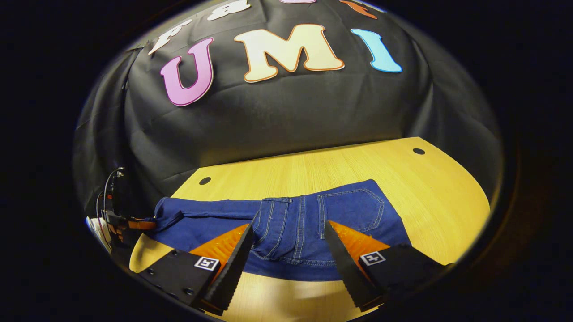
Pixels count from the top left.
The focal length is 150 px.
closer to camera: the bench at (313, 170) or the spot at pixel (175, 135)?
bench at (313, 170)
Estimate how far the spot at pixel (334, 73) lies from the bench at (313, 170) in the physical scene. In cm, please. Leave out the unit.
39.7
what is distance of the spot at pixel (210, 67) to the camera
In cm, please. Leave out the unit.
34.9
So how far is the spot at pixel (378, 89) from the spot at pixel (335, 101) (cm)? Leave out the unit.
20.0
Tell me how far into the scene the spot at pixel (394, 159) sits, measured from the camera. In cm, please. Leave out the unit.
39.0
